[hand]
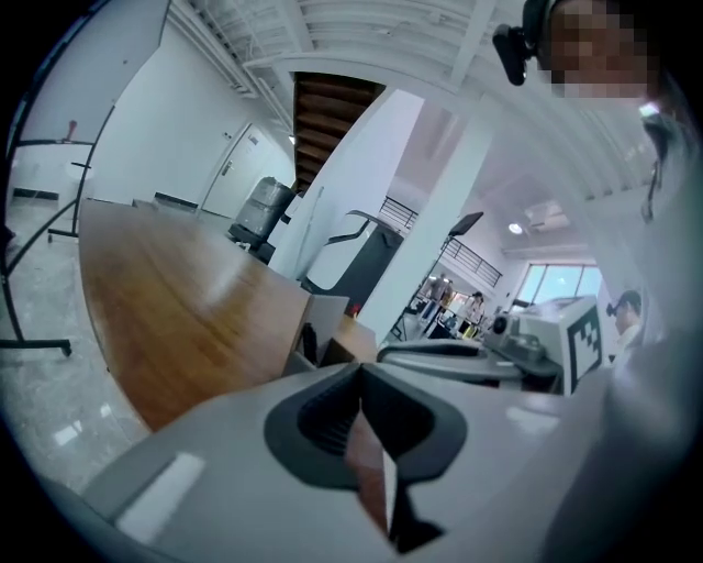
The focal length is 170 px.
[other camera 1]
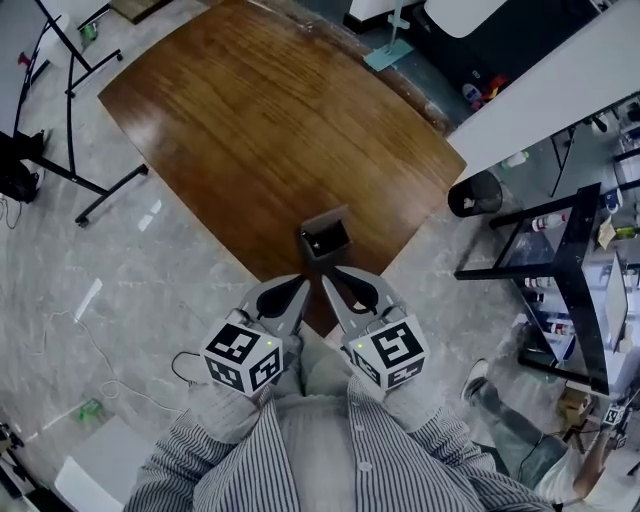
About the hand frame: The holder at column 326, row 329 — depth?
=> 0.20 metres
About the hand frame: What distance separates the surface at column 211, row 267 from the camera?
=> 0.37 metres
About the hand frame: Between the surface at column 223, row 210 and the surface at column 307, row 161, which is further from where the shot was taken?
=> the surface at column 223, row 210
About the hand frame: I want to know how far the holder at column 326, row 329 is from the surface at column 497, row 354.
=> 0.18 metres
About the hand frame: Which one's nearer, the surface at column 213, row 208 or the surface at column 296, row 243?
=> the surface at column 296, row 243
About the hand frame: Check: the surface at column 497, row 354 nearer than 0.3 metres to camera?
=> yep
